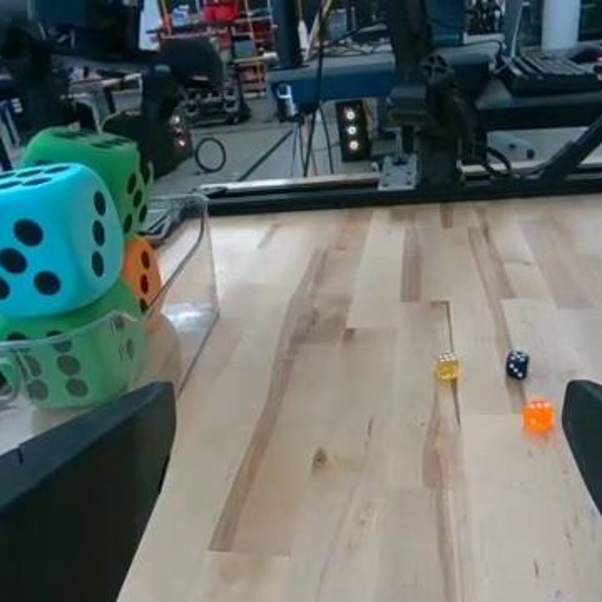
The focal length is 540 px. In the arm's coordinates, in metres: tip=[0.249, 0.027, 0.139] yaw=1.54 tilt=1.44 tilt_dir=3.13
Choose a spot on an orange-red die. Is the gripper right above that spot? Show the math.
Orange-red die: at (139, 261)
Spot straight below the gripper: below the picture
Error right in the picture ~ -0.182 m
Error up in the picture ~ 0.341 m
Picture right, in the arm's axes = (cos(yaw), sin(yaw)) = (cos(1.54), sin(1.54)) = (0.031, 1.000)
Picture up, in the arm's axes = (-sin(yaw), cos(yaw)) = (-1.000, 0.031)
Move = error right * picture right + error up * picture up = -0.182 * (0.031, 1.000) + 0.341 * (-1.000, 0.031) = (-0.347, -0.171) m
New position = tip + move = (0.249, 0.027) + (-0.347, -0.171) = (-0.098, -0.144) m
Distance to move = sqrt((-0.347)**2 + (-0.171)**2) = 0.387 m
Lined up (within 0.02 m)? 0.387 >= 0.02, so no
